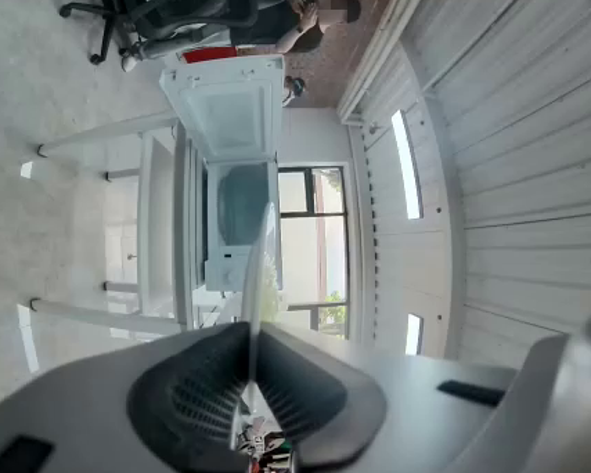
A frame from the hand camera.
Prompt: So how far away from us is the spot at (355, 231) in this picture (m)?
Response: roughly 3.463 metres

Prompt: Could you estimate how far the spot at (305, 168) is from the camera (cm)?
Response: roughly 351.9 centimetres

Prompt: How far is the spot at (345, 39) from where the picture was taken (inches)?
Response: roughly 77.3 inches

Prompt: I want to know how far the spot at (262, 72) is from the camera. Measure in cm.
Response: roughly 30.1 centimetres

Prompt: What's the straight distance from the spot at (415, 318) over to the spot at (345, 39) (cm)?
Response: roughly 318.6 centimetres

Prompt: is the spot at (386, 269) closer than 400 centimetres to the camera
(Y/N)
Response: Y

